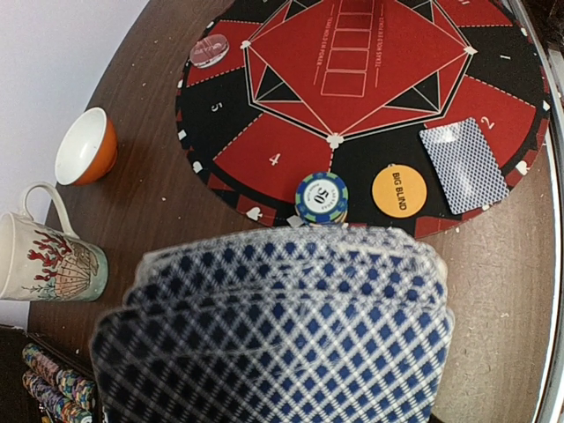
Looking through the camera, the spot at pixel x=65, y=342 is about 0.32 m away.
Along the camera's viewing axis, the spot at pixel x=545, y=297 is 0.19 m out.
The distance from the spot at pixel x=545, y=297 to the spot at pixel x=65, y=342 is 0.57 m.
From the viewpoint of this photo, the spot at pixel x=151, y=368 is 0.05 m away.
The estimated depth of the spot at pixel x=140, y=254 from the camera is 0.31 m.
